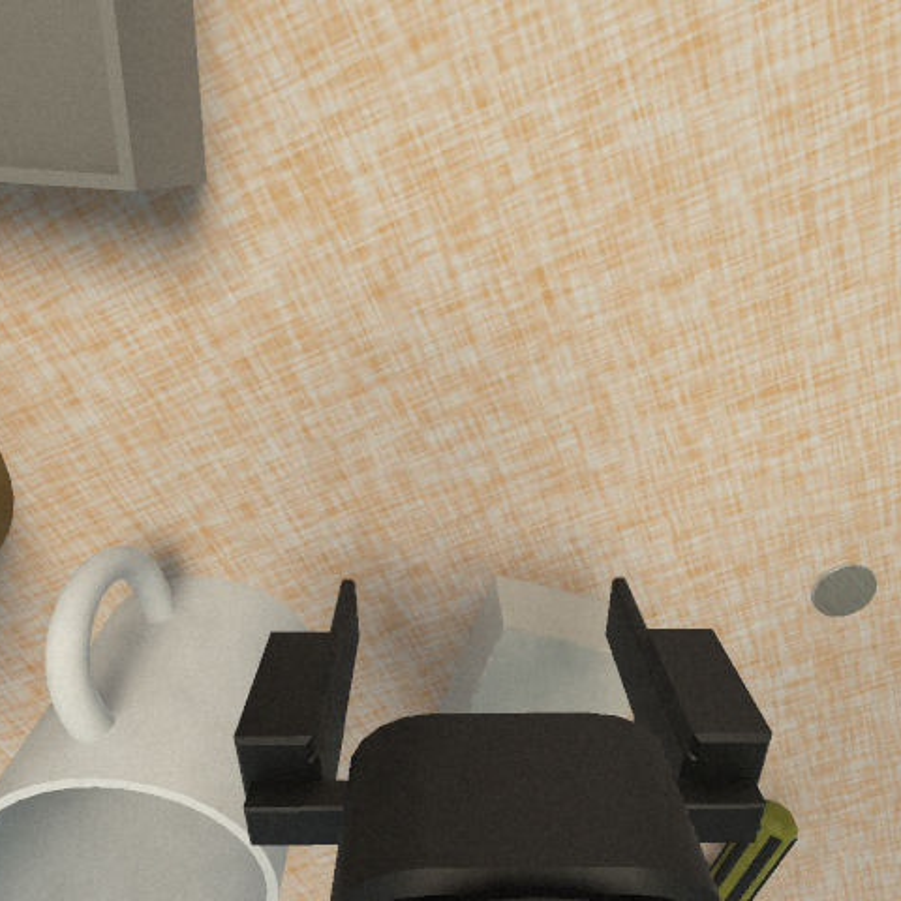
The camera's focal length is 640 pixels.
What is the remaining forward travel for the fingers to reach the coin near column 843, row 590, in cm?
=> about 6.2 cm
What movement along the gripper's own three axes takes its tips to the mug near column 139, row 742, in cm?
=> left 8.9 cm, then down 3.2 cm, then back 1.4 cm
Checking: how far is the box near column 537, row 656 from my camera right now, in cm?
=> about 21.3 cm
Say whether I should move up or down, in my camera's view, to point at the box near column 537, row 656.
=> down
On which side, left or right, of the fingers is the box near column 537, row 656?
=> right
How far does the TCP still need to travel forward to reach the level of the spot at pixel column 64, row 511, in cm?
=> about 5.7 cm
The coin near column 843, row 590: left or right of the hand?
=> right
